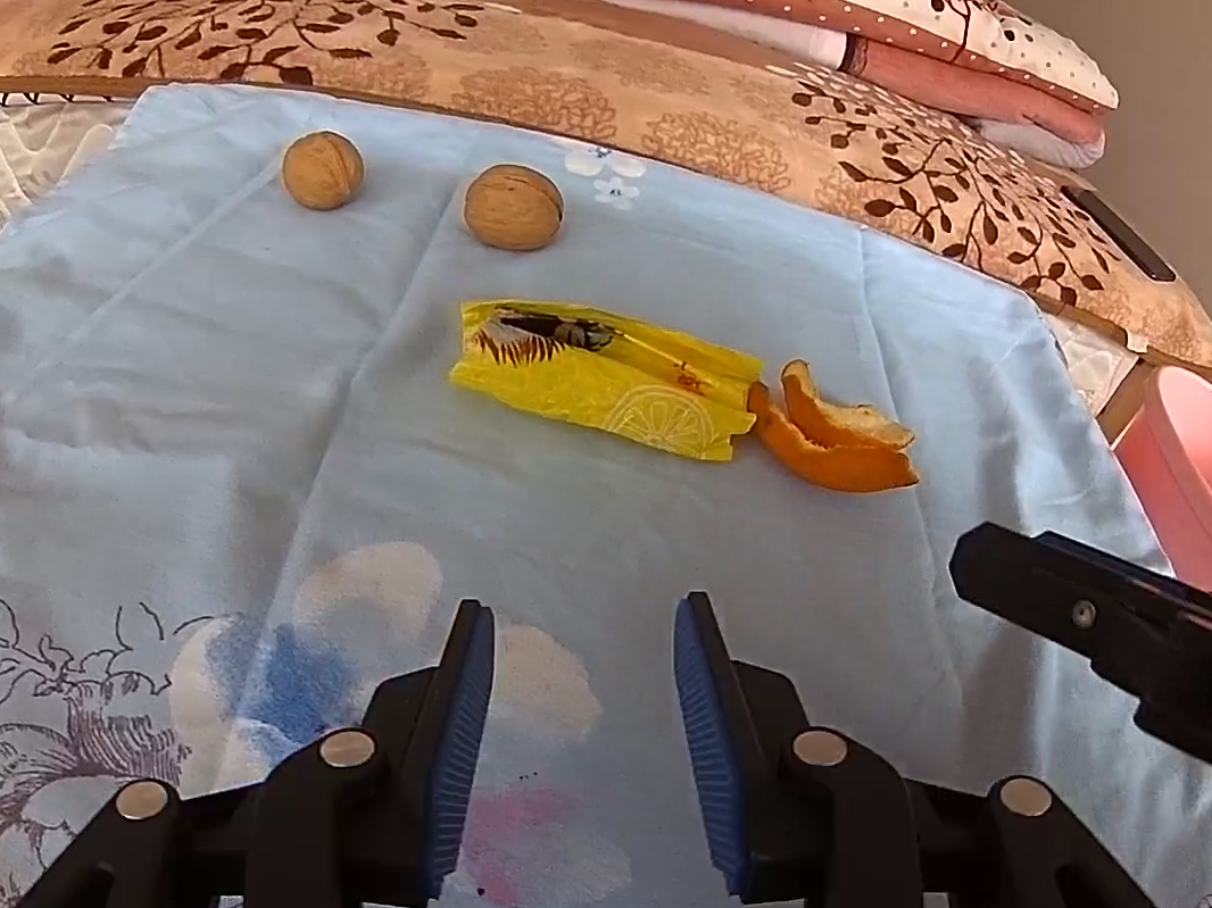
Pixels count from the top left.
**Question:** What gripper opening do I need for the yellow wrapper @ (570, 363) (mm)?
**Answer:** It's about 34 mm across.

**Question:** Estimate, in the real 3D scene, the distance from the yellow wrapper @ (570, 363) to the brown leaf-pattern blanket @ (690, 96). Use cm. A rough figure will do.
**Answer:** ~35 cm

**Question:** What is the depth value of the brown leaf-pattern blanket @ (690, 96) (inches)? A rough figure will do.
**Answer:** Looks like 18 in.

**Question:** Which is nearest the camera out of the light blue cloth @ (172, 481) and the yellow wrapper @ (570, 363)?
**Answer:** It looks like the light blue cloth is nearer.

